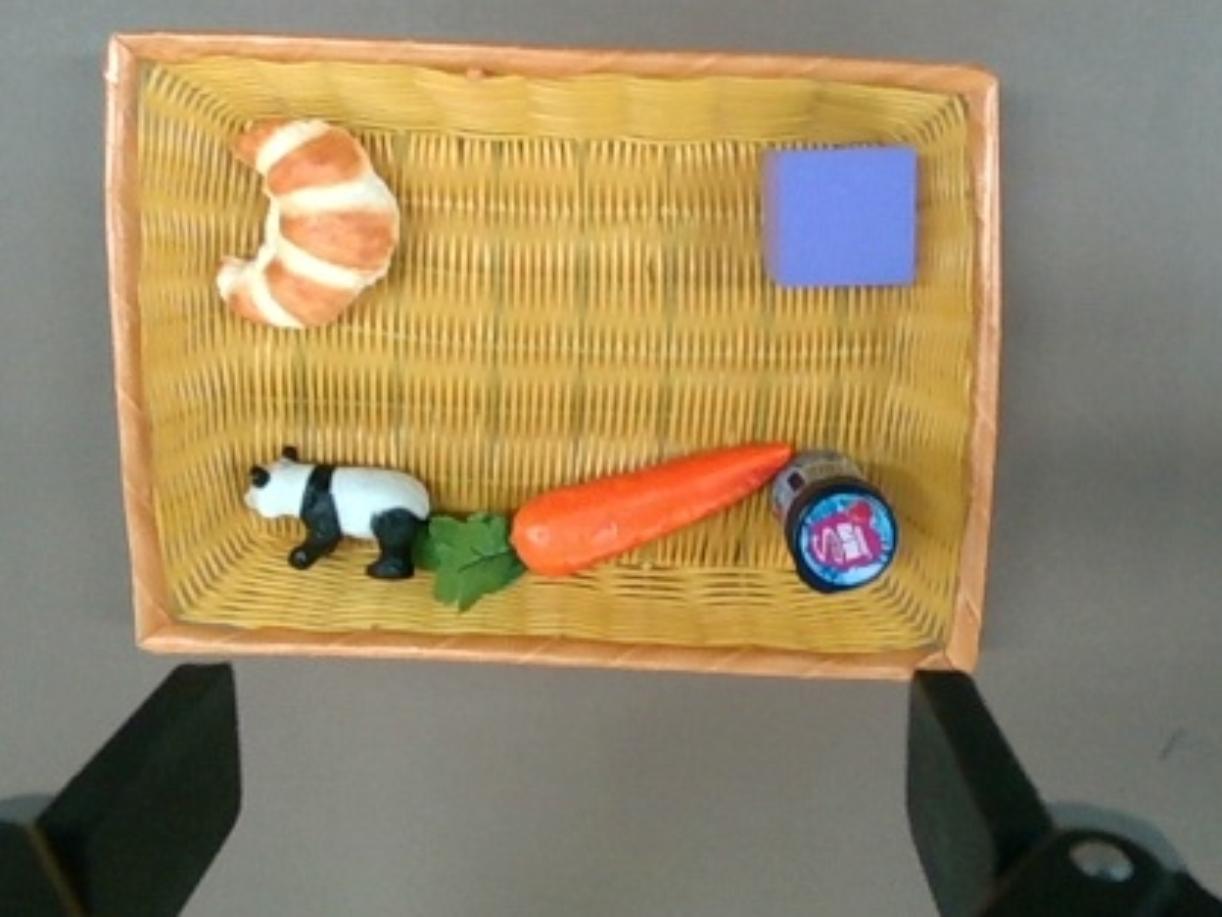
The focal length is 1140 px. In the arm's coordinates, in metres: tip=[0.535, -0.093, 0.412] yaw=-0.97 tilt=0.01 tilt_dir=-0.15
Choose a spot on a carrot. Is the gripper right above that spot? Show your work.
Carrot: at (591, 521)
Going straight down, the gripper lands at: (619, 364)
Offset right in the image ~ -0.014 m
Offset up in the image ~ -0.072 m
Image right, in the arm's axes = (cos(yaw), sin(yaw)) = (cos(-0.97), sin(-0.97)) = (0.565, -0.825)
Image up, in the arm's axes = (-sin(yaw), cos(yaw)) = (0.825, 0.565)
Move = offset right * image right + offset up * image up = -0.014 * (0.565, -0.825) + (-0.072) * (0.825, 0.565) = (-0.067, -0.029) m
Goal = tip + move = (0.535, -0.093) + (-0.067, -0.029) = (0.468, -0.122) m
Length of the move = sqrt((-0.067)**2 + (-0.029)**2) = 0.073 m
Lined up (within 0.02 m)? 0.073 >= 0.02, so no
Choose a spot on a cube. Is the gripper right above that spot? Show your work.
Cube: at (841, 204)
Going straight down, the gripper lands at: (619, 364)
Offset right in the image ~ 0.100 m
Offset up in the image ~ 0.078 m
Image right, in the arm's axes = (cos(yaw), sin(yaw)) = (cos(-0.97), sin(-0.97)) = (0.565, -0.825)
Image up, in the arm's axes = (-sin(yaw), cos(yaw)) = (0.825, 0.565)
Move = offset right * image right + offset up * image up = 0.100 * (0.565, -0.825) + 0.078 * (0.825, 0.565) = (0.121, -0.038) m
Goal = tip + move = (0.535, -0.093) + (0.121, -0.038) = (0.656, -0.131) m
Length of the move = sqrt(0.121**2 + (-0.038)**2) = 0.127 m
Lined up (within 0.02 m)? 0.127 >= 0.02, so no
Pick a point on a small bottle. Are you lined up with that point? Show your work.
Small bottle: at (841, 521)
Going straight down, the gripper lands at: (619, 364)
Offset right in the image ~ 0.097 m
Offset up in the image ~ -0.059 m
Image right, in the arm's axes = (cos(yaw), sin(yaw)) = (cos(-0.97), sin(-0.97)) = (0.565, -0.825)
Image up, in the arm's axes = (-sin(yaw), cos(yaw)) = (0.825, 0.565)
Move = offset right * image right + offset up * image up = 0.097 * (0.565, -0.825) + (-0.059) * (0.825, 0.565) = (0.006, -0.113) m
Goal = tip + move = (0.535, -0.093) + (0.006, -0.113) = (0.541, -0.206) m
Length of the move = sqrt(0.006**2 + (-0.113)**2) = 0.113 m
Lined up (within 0.02 m)? 0.113 >= 0.02, so no
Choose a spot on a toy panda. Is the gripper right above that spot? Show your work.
Toy panda: at (356, 501)
Going straight down, the gripper lands at: (619, 364)
Offset right in the image ~ -0.128 m
Offset up in the image ~ -0.060 m
Image right, in the arm's axes = (cos(yaw), sin(yaw)) = (cos(-0.97), sin(-0.97)) = (0.565, -0.825)
Image up, in the arm's axes = (-sin(yaw), cos(yaw)) = (0.825, 0.565)
Move = offset right * image right + offset up * image up = -0.128 * (0.565, -0.825) + (-0.060) * (0.825, 0.565) = (-0.122, 0.072) m
Goal = tip + move = (0.535, -0.093) + (-0.122, 0.072) = (0.413, -0.021) m
Length of the move = sqrt((-0.122)**2 + 0.072**2) = 0.142 m
Lined up (within 0.02 m)? 0.142 >= 0.02, so no
